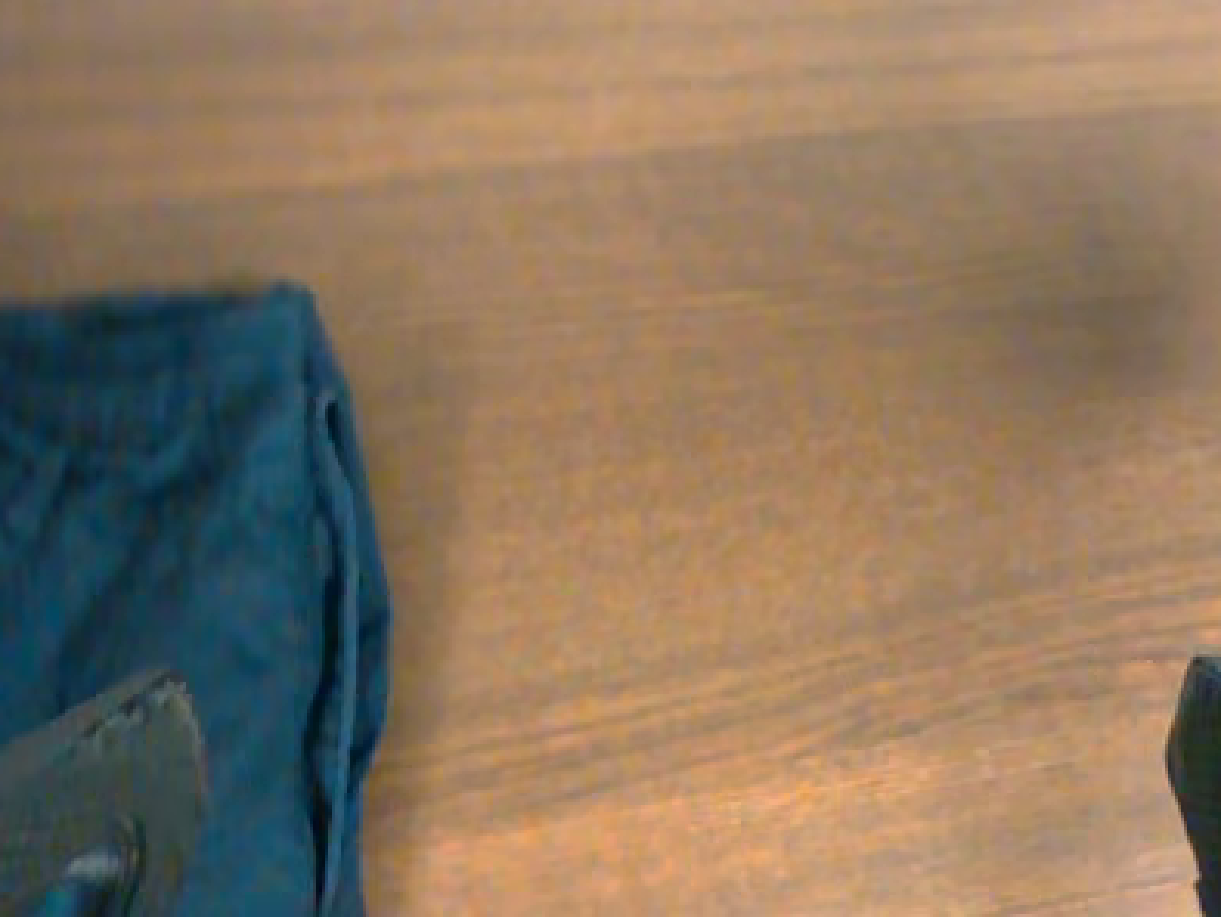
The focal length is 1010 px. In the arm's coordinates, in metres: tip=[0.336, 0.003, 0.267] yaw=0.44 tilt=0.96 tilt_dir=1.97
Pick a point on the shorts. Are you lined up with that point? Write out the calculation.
Shorts: at (10, 574)
Spot straight below the gripper: (640, 857)
Offset right in the picture ≈ -0.209 m
Offset up in the picture ≈ 0.079 m
Picture right, in the arm's axes = (cos(yaw), sin(yaw)) = (cos(0.44), sin(0.44)) = (0.905, 0.426)
Picture up, in the arm's axes = (-sin(yaw), cos(yaw)) = (-0.426, 0.905)
Move = offset right * picture right + offset up * picture up = -0.209 * (0.905, 0.426) + 0.079 * (-0.426, 0.905) = (-0.223, -0.018) m
Goal = tip + move = (0.336, 0.003) + (-0.223, -0.018) = (0.113, -0.015) m
Distance to move = sqrt((-0.223)^2 + (-0.018)^2) = 0.224 m
Lined up (within 0.02 m)? 0.224 >= 0.02, so no
